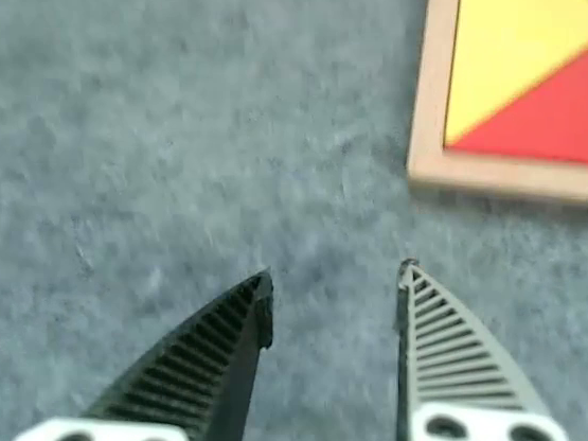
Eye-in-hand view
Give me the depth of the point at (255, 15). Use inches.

I'd say 6.8 inches.

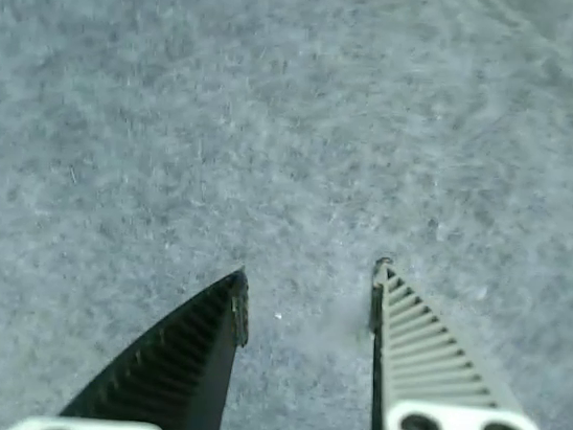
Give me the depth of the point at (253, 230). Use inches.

I'd say 7.4 inches.

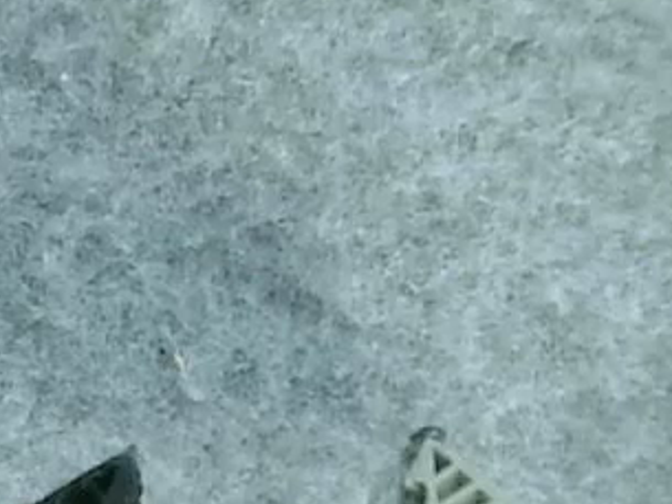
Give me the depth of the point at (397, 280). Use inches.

I'd say 5.4 inches.

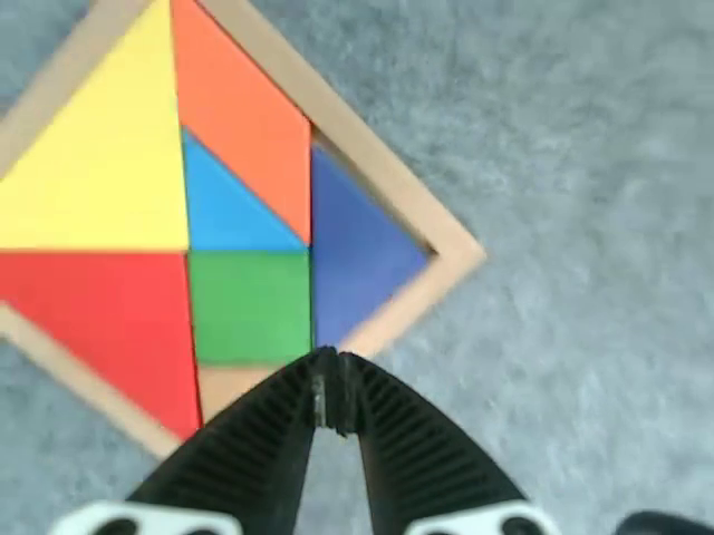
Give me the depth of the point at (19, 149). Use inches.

I'd say 5.4 inches.

